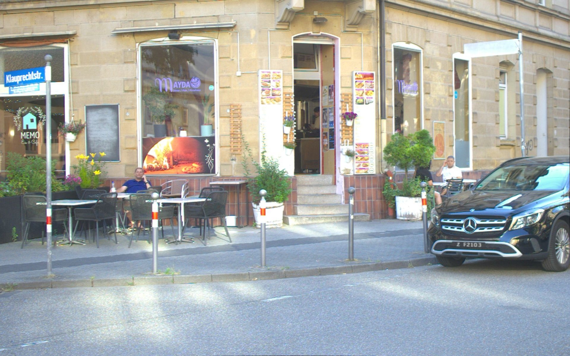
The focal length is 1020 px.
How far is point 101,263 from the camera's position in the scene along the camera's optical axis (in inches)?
582

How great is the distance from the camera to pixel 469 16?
24.2 metres

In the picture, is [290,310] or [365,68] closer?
[290,310]

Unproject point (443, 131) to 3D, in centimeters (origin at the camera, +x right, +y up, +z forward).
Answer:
(368, 97, 2338)

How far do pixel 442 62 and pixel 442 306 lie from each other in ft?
44.3

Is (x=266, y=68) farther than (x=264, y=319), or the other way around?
(x=266, y=68)

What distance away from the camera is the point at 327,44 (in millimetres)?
21002

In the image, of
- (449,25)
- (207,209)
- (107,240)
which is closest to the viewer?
(207,209)

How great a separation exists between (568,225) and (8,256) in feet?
27.7

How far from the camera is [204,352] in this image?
321 inches

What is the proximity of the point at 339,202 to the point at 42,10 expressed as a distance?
7.51 meters

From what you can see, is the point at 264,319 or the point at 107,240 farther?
the point at 107,240

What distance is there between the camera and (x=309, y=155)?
81.9 feet

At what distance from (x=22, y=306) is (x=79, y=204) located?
28.3 ft

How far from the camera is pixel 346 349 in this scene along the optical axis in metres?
8.15

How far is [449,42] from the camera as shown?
2366 centimetres

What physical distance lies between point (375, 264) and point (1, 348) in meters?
6.68

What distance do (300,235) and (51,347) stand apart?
9.95 m

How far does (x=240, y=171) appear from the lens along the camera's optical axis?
20.5 m

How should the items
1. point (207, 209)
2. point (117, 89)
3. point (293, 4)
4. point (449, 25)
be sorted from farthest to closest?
point (449, 25) > point (117, 89) > point (293, 4) > point (207, 209)

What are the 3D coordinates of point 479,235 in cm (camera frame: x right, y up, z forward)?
(253, -78, 1312)

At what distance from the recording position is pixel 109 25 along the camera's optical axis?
837 inches

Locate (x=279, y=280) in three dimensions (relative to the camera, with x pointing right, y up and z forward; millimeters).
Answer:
(-49, -1391, 13371)
